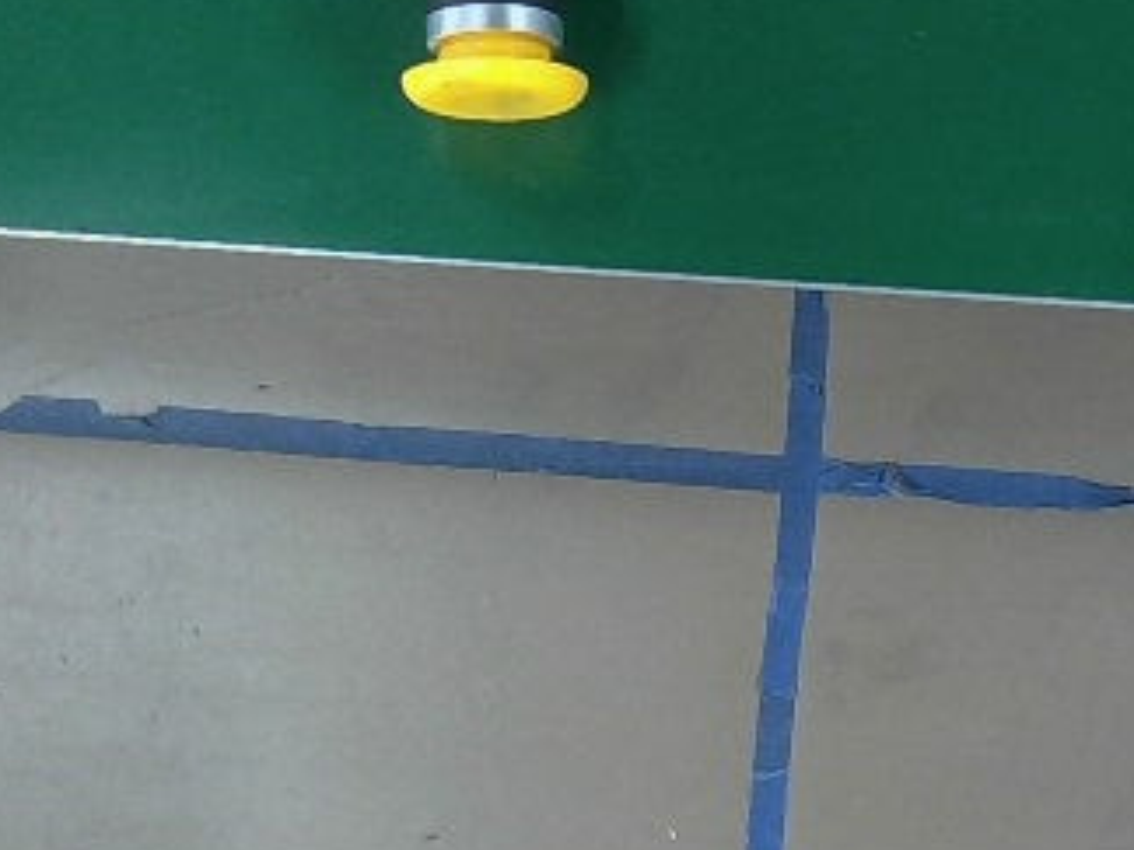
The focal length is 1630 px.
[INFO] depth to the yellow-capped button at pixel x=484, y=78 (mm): 336
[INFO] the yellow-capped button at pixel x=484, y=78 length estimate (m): 0.038
